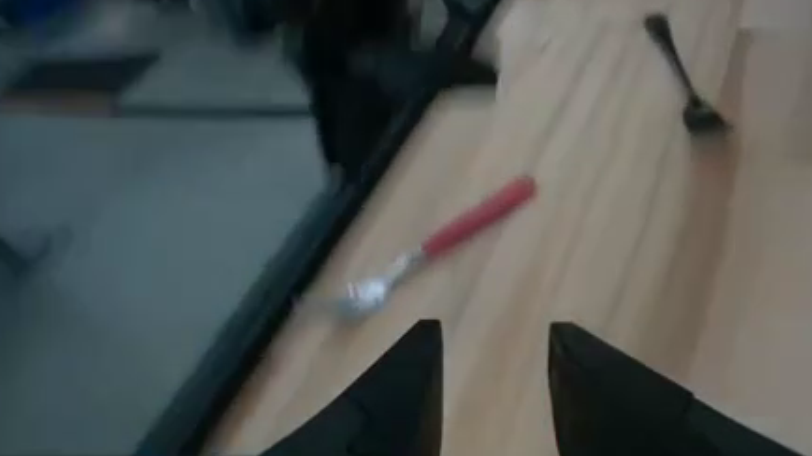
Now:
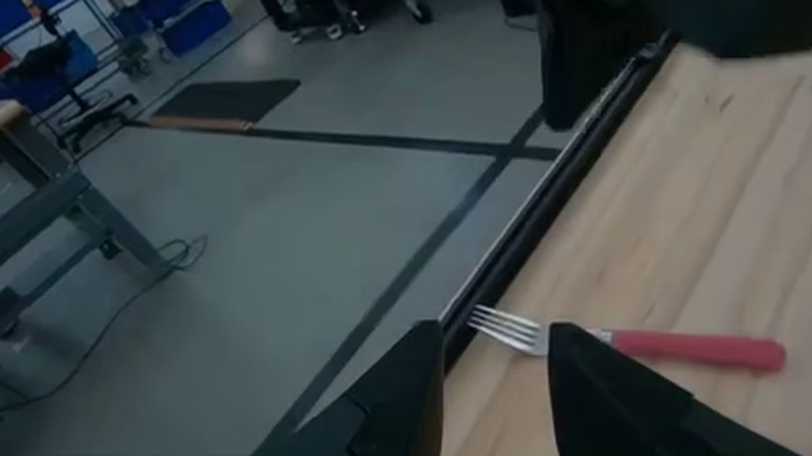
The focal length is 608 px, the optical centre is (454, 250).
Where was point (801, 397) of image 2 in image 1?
[587, 304]
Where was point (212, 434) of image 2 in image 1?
[91, 432]
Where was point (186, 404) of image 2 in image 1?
[59, 405]
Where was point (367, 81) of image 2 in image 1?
[235, 52]
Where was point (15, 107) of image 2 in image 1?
out of view
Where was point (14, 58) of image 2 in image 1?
out of view
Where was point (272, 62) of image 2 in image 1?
[127, 34]
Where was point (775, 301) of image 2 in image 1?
[571, 225]
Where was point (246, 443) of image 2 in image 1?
[129, 437]
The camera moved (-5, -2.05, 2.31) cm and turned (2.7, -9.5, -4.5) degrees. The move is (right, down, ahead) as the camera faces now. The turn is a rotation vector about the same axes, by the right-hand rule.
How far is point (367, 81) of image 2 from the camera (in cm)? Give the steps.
Same point in image 1: (235, 52)
Lens distortion: small
Without the rotation = (235, 52) rotated by (-2.7, 9.5, 4.5) degrees = (360, 79)
Shift in x = 360 - 367 = -7 px, too small to triangulate
Depth by eye ≈ 322.2 cm
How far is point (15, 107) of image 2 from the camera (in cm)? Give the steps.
Same point in image 1: out of view, so can't triangulate
Depth by eye ≈ 195.4 cm
